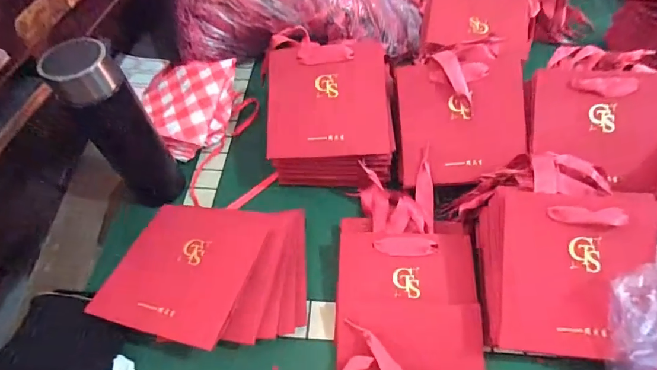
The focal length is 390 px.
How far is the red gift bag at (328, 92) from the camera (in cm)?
46.7
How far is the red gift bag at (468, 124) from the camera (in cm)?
45.4
